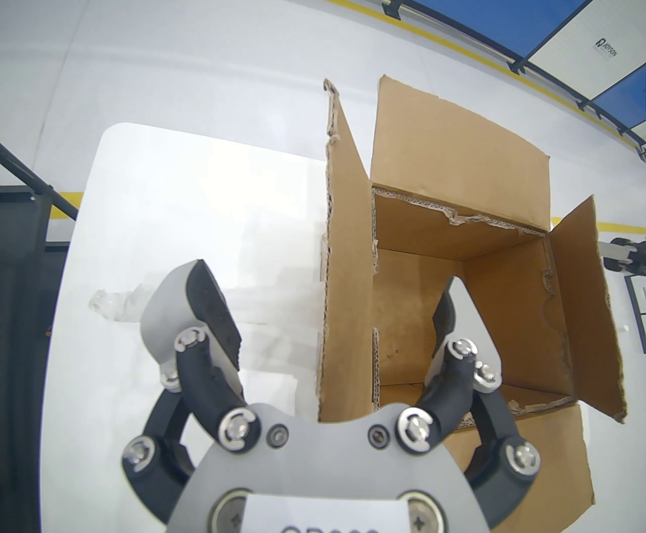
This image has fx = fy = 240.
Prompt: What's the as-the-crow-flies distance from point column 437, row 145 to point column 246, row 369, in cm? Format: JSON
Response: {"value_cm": 36}

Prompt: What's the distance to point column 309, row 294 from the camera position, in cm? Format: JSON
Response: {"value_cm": 37}

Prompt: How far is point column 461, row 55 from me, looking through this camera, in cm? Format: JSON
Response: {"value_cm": 191}

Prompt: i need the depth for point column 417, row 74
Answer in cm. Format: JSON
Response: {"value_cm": 162}

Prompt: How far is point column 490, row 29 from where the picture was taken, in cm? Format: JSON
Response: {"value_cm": 184}

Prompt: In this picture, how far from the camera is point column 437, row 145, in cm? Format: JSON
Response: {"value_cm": 28}

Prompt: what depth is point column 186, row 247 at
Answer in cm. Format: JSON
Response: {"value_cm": 32}

